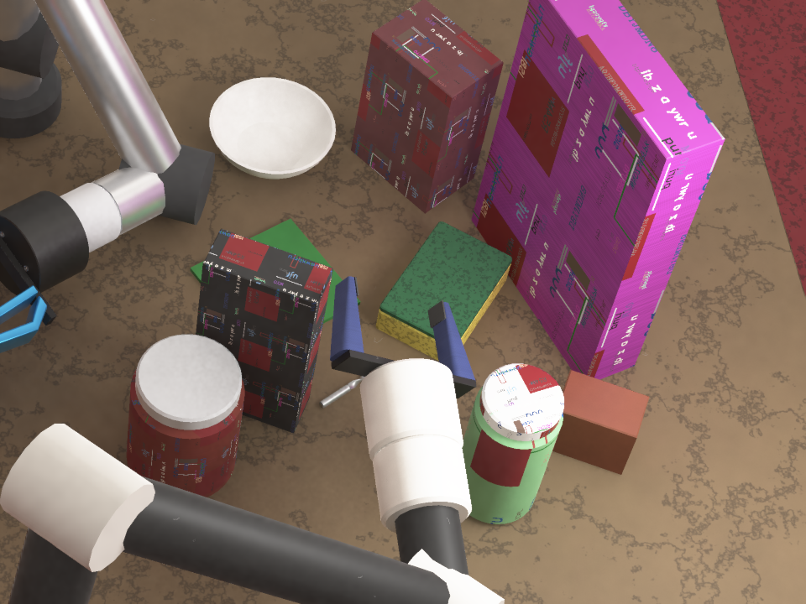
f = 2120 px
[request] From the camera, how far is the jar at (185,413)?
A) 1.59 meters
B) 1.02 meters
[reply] A) 1.59 meters
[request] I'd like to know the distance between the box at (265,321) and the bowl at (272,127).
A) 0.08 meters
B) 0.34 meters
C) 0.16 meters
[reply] B) 0.34 meters
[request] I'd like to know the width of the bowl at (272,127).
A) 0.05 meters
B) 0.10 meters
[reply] B) 0.10 meters
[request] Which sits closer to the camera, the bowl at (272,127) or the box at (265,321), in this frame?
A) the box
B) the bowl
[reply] A) the box
